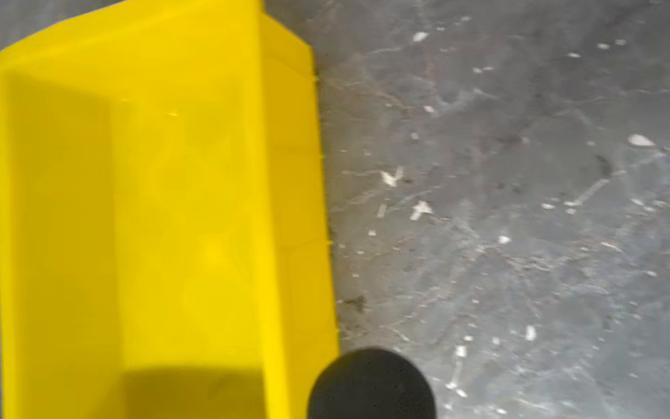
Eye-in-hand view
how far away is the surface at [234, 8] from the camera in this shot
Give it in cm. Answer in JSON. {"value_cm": 21.2}
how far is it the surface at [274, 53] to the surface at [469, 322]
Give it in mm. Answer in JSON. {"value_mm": 160}
